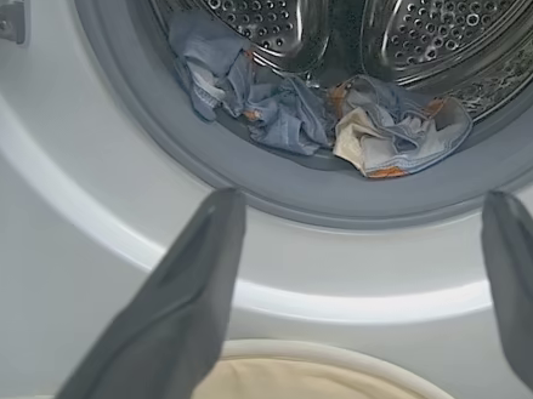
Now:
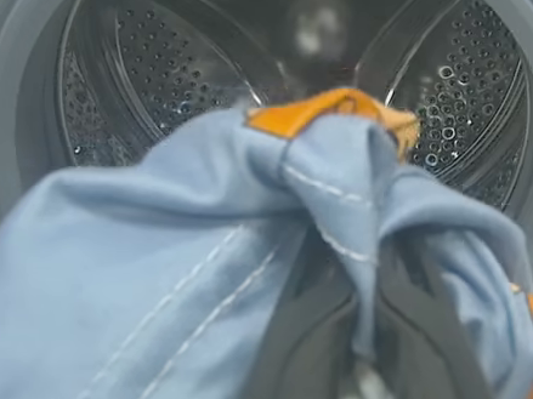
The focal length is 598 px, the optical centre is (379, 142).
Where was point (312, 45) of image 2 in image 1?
out of view
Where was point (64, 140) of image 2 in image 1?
out of view
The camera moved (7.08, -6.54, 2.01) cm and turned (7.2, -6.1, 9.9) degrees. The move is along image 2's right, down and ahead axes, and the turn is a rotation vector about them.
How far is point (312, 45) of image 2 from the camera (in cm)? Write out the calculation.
Match in image 1: out of view, so can't triangulate
Depth ≈ 61.9 cm
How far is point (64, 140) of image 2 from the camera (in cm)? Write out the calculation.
Match in image 1: out of view, so can't triangulate
Depth ≈ 36.1 cm
